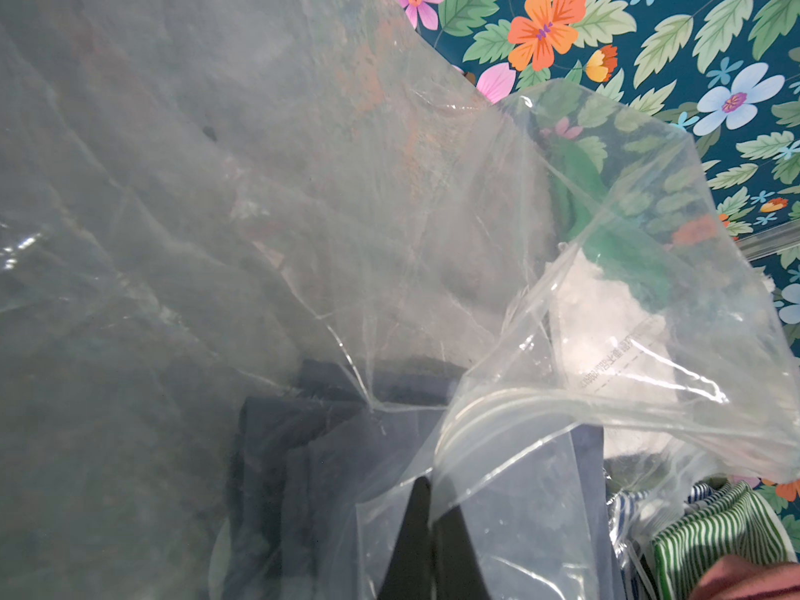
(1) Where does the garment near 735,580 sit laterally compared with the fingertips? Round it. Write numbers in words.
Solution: right: twenty-one centimetres
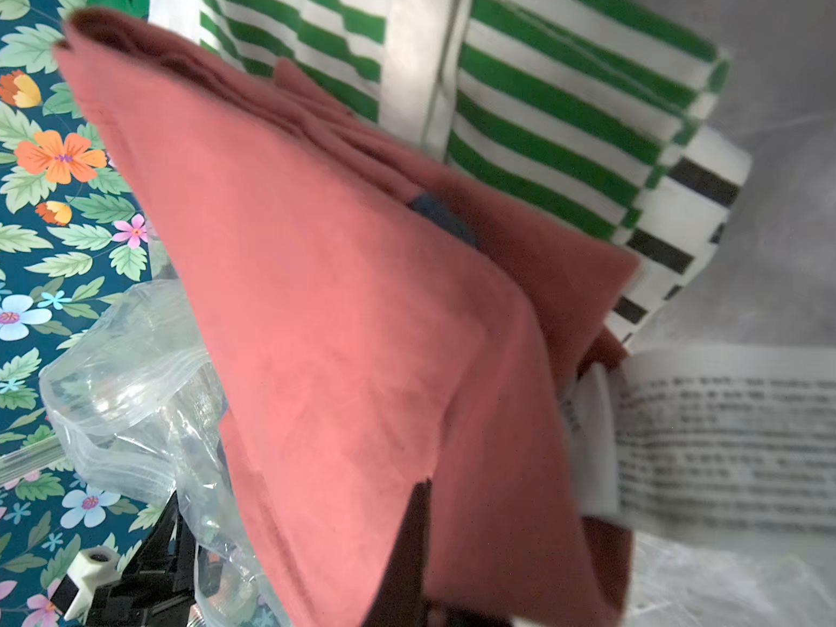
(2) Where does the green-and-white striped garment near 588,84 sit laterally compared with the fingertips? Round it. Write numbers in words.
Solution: right: three centimetres
